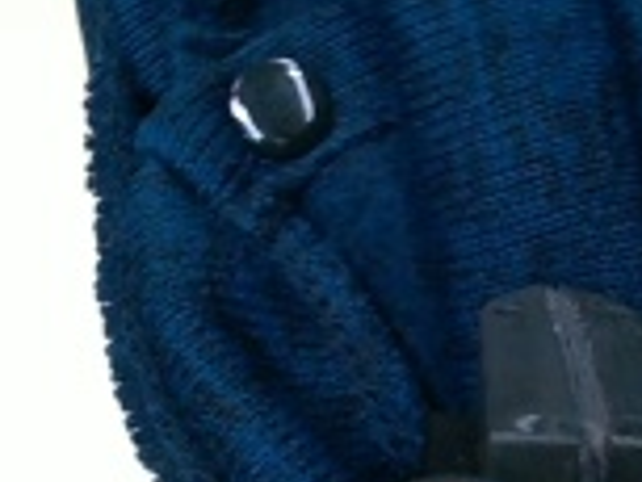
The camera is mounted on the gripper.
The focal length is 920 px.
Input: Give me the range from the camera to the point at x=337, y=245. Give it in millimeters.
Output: 135 mm
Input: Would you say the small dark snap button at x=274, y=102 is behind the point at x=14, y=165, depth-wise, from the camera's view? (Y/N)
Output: N
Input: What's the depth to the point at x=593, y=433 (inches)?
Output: 3.0 in
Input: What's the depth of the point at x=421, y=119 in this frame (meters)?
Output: 0.140 m
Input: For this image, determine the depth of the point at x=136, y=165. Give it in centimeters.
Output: 15.6 cm
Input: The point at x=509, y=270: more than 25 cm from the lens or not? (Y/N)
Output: N
